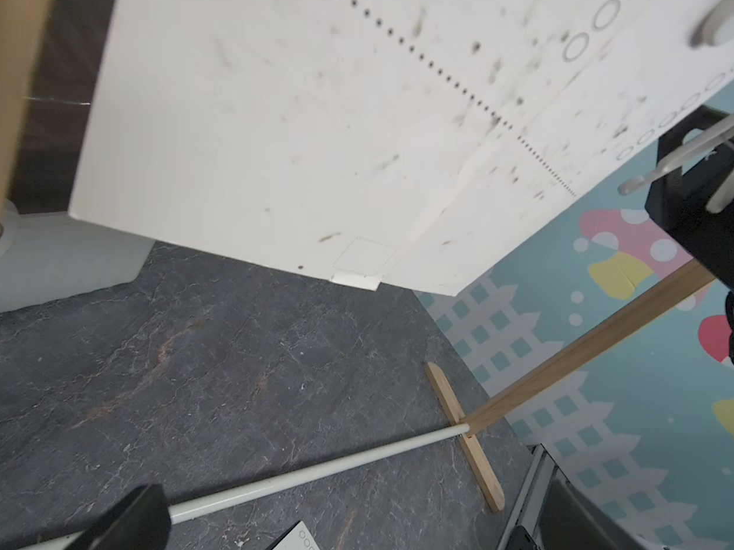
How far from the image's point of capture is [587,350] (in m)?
0.491

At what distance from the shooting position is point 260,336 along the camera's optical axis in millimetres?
495

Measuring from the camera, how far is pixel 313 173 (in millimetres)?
108

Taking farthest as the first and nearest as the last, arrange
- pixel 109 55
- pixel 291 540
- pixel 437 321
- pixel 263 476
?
pixel 437 321, pixel 263 476, pixel 291 540, pixel 109 55

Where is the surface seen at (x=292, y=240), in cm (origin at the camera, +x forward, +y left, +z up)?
(12.5, 2.4, 1.0)

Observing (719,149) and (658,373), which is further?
(658,373)

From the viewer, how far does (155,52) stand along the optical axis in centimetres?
7.3

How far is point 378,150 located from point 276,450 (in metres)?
0.383

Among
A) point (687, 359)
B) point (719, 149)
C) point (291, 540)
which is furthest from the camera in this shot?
point (687, 359)

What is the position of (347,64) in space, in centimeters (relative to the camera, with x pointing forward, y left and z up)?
(8.9, 0.5, 4.4)

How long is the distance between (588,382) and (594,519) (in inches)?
28.24

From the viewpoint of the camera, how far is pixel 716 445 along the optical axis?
2.020ft

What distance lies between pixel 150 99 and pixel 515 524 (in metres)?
0.679

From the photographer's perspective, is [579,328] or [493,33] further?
[579,328]

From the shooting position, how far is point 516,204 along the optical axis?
162mm

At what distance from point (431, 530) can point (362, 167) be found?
497 millimetres

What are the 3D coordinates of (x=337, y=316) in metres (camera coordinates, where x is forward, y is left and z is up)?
(0.615, 0.048, -0.062)

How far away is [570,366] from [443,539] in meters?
0.257

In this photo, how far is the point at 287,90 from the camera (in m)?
0.088

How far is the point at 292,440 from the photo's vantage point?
17.14 inches

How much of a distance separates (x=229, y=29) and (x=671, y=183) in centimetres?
26.0

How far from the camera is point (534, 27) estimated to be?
99 millimetres

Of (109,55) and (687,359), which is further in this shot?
(687,359)
